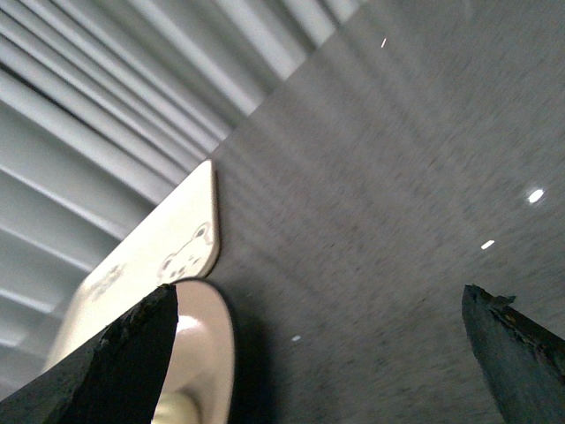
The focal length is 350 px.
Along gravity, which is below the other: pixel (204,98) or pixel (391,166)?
Pixel (391,166) is lower.

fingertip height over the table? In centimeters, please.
I'd estimate 11.2 centimeters.

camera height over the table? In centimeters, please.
The camera is at 18.1 centimeters.

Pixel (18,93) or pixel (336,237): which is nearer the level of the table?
Pixel (336,237) is lower.

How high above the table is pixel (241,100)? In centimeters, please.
Its height is 3.1 centimeters.

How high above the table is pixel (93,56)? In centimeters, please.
It's 23.4 centimeters up.

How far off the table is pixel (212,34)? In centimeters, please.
It's 13.3 centimeters up.

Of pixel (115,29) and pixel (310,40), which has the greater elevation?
It's pixel (115,29).

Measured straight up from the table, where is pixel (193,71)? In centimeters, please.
It's 11.6 centimeters up.

